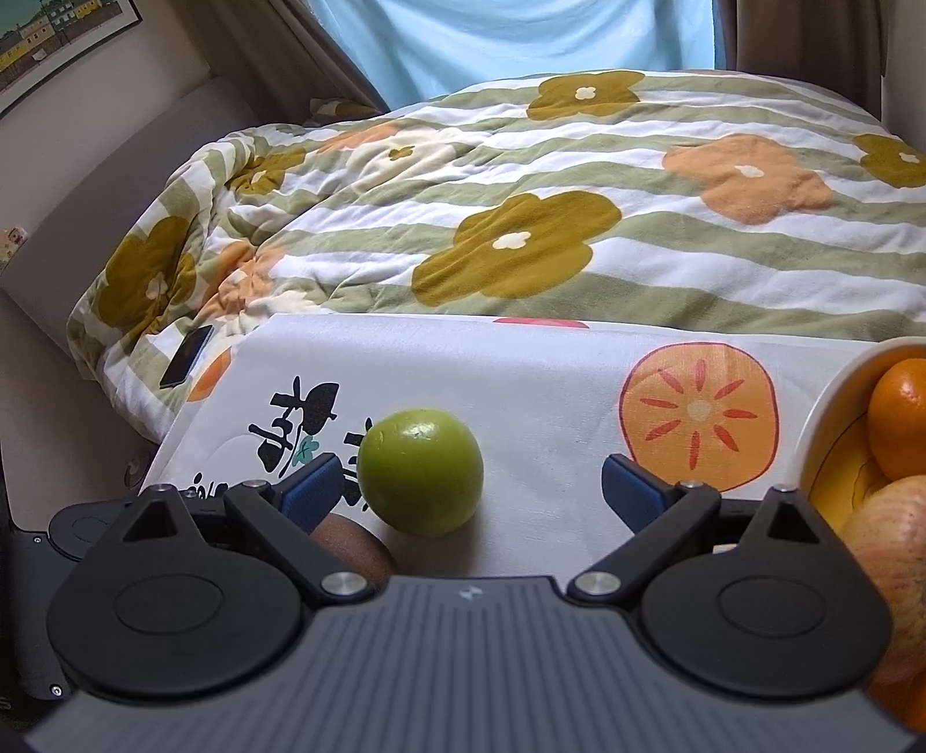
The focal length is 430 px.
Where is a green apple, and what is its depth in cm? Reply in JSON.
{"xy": [421, 471], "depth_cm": 16.6}
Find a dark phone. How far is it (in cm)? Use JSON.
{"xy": [187, 357], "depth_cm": 70.5}
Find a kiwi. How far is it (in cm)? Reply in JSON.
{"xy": [353, 545], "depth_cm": 16.3}
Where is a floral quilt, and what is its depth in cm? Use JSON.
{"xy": [521, 192], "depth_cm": 67.4}
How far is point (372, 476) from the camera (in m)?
0.172
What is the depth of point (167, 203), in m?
0.737
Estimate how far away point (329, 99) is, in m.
1.383
